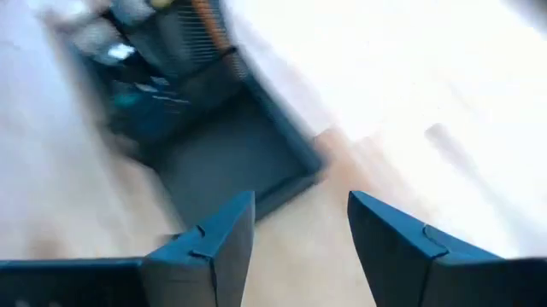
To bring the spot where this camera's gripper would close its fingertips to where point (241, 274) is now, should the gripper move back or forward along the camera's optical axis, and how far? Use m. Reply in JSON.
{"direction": "back", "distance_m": 0.025}

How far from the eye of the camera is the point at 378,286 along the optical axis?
82 mm

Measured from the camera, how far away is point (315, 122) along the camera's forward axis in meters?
0.221

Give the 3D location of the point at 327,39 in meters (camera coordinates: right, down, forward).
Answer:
(0.042, -0.100, 0.240)

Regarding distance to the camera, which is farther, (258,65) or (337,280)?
(258,65)

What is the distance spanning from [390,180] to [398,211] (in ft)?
0.426

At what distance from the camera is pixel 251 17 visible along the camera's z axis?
252 millimetres

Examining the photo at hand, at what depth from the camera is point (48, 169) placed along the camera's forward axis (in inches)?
8.86

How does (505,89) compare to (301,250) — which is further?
(505,89)

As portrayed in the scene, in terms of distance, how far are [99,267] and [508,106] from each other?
277 mm

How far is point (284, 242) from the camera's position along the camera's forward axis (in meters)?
0.199

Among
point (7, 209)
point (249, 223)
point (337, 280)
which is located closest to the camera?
point (249, 223)

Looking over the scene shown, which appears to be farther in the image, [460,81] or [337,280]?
[460,81]

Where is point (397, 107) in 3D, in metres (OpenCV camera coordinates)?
(0.094, -0.038, 0.221)

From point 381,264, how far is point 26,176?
0.909 feet

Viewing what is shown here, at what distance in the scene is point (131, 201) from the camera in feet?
0.698

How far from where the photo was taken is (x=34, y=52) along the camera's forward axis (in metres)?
0.259

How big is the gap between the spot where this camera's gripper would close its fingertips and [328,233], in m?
0.101

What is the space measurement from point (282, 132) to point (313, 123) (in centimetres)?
2.5

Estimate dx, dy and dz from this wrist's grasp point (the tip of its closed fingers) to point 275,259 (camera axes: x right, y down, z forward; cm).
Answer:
(-1.3, 5.6, 8.7)

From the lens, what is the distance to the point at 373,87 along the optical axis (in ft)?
0.741

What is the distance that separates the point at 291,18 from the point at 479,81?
16.6cm

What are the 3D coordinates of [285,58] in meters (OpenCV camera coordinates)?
(0.005, -0.083, 0.238)

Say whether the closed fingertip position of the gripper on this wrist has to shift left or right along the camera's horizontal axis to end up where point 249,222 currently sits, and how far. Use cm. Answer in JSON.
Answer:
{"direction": "left", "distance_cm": 2.1}

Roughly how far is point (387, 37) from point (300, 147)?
12.4 centimetres

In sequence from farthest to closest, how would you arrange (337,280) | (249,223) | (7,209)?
(7,209) > (337,280) > (249,223)

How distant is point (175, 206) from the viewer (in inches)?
8.23
